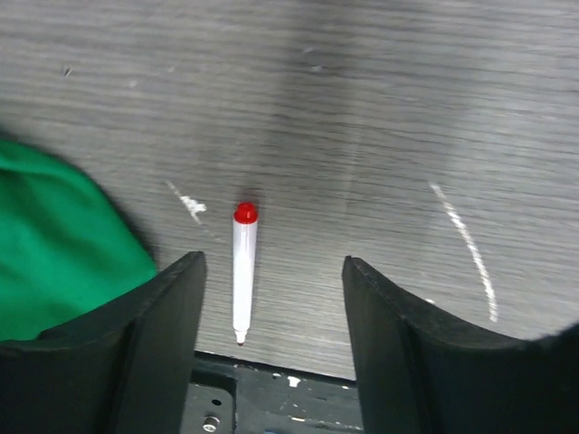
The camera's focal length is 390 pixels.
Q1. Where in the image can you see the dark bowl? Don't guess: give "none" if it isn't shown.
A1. none

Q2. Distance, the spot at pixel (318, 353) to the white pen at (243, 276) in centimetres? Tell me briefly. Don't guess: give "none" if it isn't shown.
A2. ~6.5 cm

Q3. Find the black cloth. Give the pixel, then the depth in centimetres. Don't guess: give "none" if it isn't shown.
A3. none

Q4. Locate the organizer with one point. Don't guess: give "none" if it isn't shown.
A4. none

